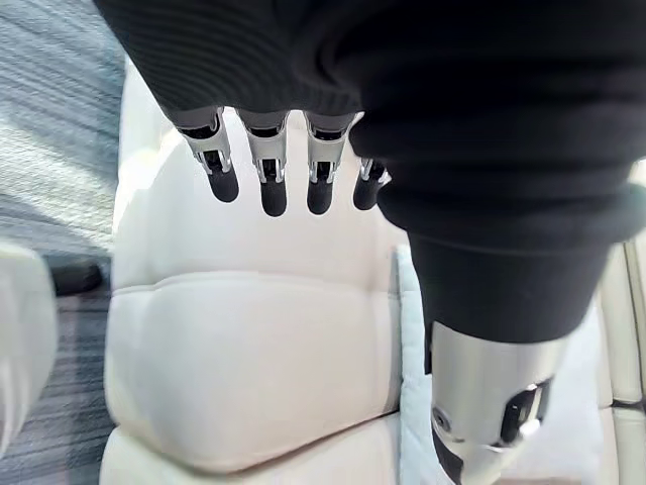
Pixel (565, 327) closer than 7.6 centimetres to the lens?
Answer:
Yep
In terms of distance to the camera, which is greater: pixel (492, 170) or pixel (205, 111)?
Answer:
Pixel (205, 111)
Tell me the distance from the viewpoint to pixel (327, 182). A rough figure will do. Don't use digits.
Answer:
Sixteen centimetres
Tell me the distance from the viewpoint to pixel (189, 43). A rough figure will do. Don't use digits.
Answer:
Six centimetres
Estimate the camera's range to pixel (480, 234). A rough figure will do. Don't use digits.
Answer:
Five centimetres
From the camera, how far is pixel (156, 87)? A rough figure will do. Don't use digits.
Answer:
Seven centimetres
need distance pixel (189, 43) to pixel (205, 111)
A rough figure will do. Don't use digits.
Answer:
Three centimetres
